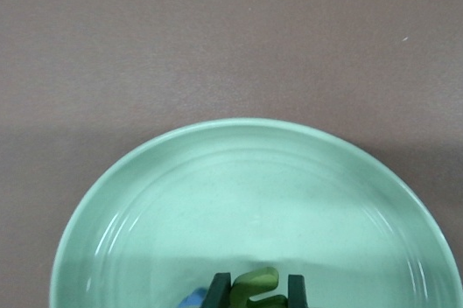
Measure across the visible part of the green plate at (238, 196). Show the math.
Physical span ≈ 17.7 cm
Edge pixels: (66, 230), (449, 251)
Span in pixels = √((449 − 66)² + (251 − 230)²) = 384 px
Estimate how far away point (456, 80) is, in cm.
16.5
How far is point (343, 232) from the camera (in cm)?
17.4
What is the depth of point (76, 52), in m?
0.176
